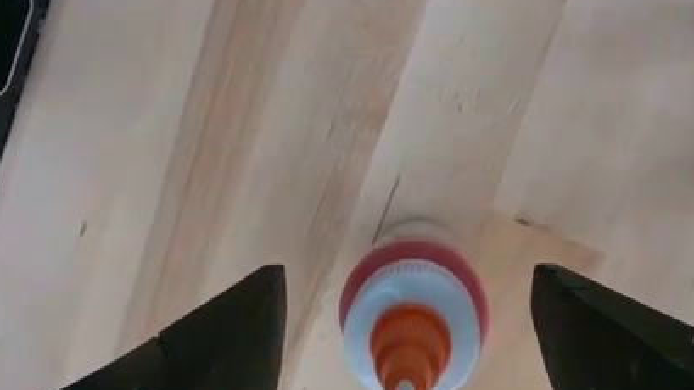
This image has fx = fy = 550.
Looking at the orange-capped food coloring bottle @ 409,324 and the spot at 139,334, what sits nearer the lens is the orange-capped food coloring bottle @ 409,324.
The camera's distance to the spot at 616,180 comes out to 0.190 m.
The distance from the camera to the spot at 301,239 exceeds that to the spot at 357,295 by 0.092 m.
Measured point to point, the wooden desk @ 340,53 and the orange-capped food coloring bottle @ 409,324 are 0.128 m apart.
